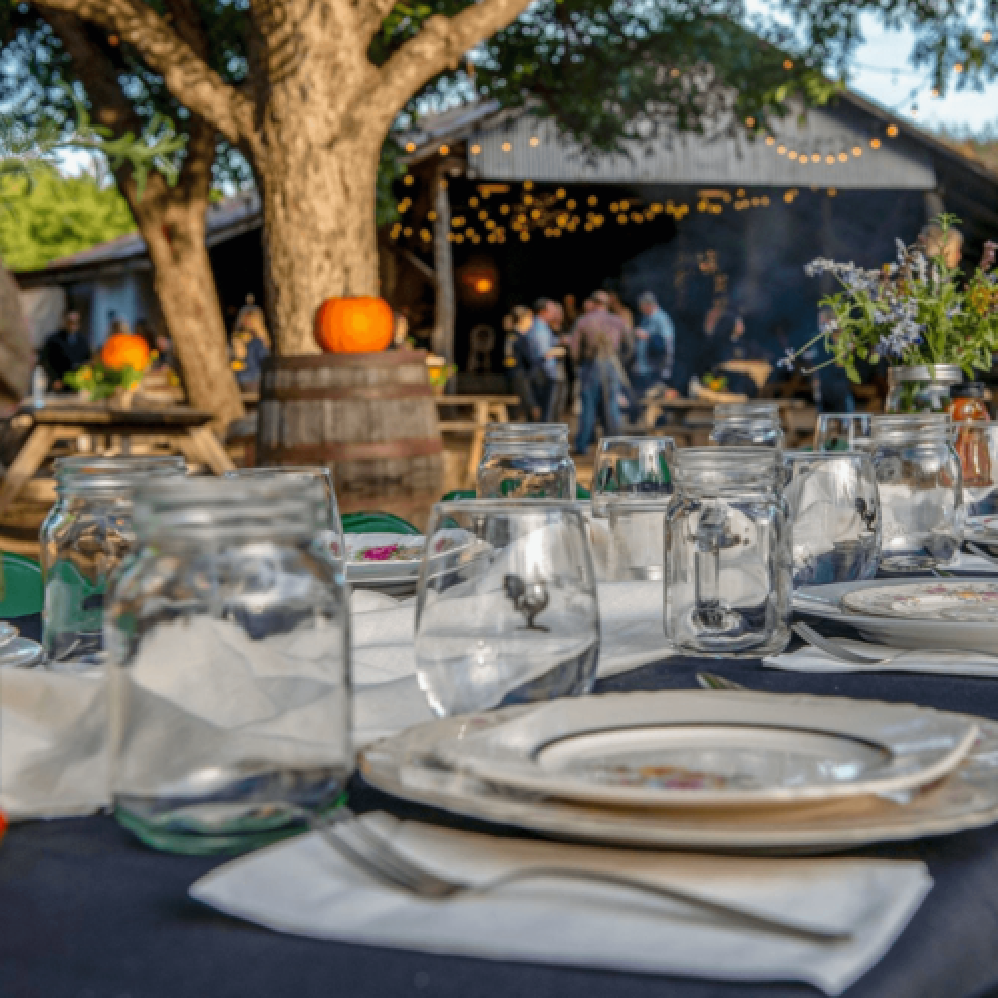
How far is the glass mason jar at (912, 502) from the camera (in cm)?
152.2
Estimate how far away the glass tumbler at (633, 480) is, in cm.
163.1
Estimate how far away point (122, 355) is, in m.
9.016
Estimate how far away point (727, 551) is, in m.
1.060
